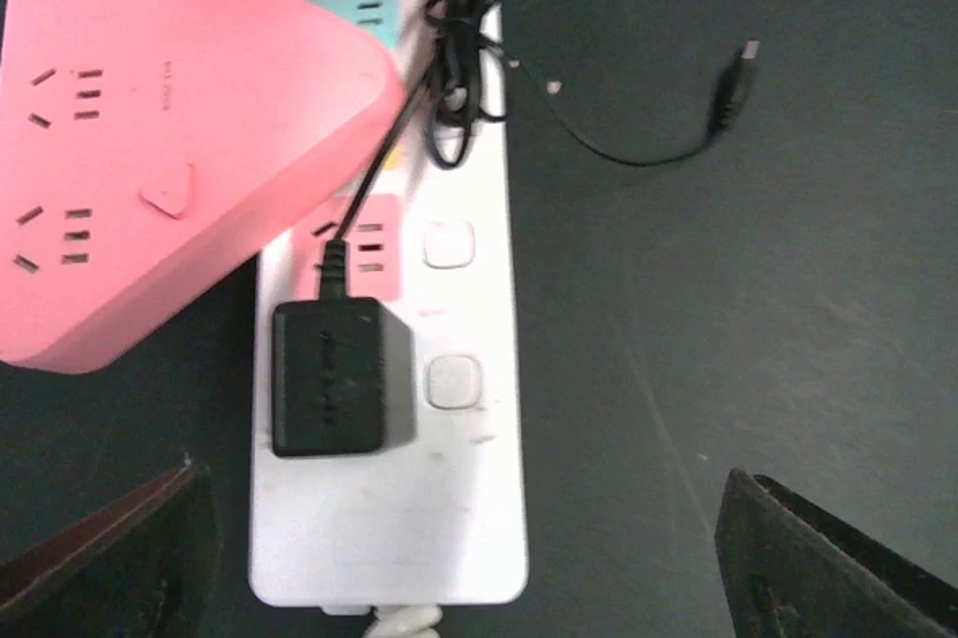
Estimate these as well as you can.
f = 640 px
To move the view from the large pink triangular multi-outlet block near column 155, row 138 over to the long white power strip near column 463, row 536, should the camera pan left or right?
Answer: right
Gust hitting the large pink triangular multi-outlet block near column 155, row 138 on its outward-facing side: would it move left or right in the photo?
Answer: right
